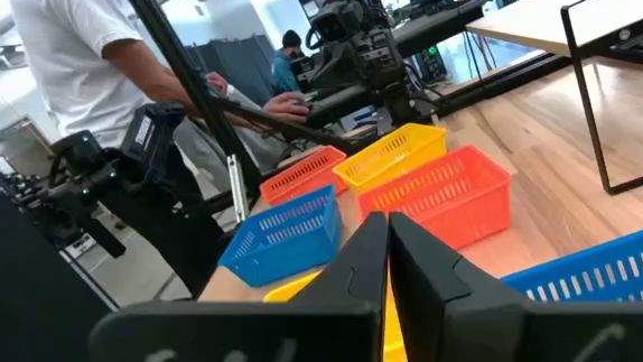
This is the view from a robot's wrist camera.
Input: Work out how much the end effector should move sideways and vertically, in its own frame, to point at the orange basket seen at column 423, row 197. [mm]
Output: Right by 73mm / down by 141mm
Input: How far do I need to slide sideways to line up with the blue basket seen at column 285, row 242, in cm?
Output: Left by 9.4cm
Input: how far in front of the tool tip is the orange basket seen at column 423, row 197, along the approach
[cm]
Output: 30.7cm
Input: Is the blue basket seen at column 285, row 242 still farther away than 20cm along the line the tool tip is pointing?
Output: Yes
